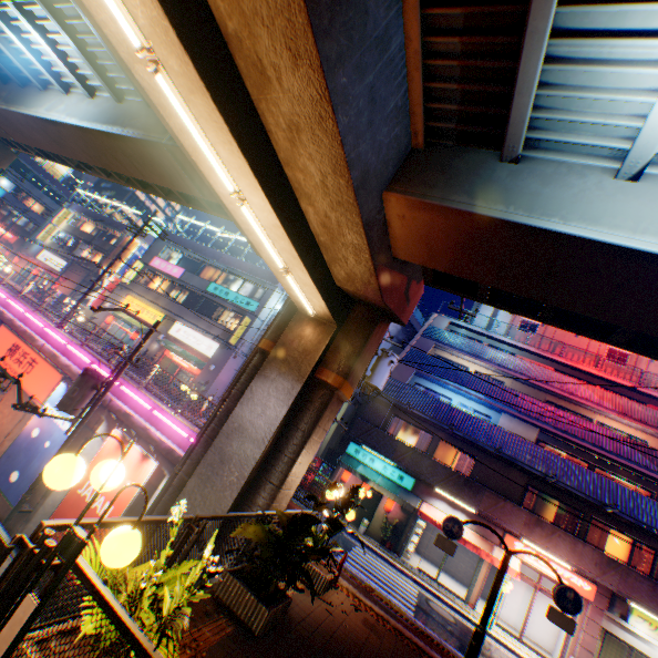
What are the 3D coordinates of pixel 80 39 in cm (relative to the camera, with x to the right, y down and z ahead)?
(-722, -841, 1002)

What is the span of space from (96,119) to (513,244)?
13249 millimetres

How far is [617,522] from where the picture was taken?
1793 cm

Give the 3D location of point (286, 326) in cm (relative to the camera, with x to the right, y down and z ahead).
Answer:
(-142, -11, 1171)

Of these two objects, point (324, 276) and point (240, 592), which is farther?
point (324, 276)

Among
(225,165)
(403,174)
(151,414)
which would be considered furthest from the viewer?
(151,414)

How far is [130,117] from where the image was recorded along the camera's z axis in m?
10.9

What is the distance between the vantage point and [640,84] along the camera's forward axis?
4767 millimetres

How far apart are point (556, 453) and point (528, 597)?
8.06 meters

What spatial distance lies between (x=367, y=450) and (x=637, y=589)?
1328cm

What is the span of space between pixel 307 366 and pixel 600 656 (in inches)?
864

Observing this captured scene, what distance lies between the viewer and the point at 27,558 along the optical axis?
307 centimetres

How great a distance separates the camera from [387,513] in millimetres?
21071

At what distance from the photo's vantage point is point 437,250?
7533 mm

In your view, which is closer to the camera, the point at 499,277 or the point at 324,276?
the point at 499,277

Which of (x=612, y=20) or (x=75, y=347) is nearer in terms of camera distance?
(x=612, y=20)

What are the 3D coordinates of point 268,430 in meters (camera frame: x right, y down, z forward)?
(-1.70, 2.83, 10.01)

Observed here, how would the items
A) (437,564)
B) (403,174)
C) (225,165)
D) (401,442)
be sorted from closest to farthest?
(225,165)
(403,174)
(401,442)
(437,564)

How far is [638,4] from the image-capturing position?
4.06 m

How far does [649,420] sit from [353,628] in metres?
23.5

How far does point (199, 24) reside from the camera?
4.20 metres

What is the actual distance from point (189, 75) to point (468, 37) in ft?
13.4

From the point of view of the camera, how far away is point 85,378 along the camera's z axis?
12.7 meters
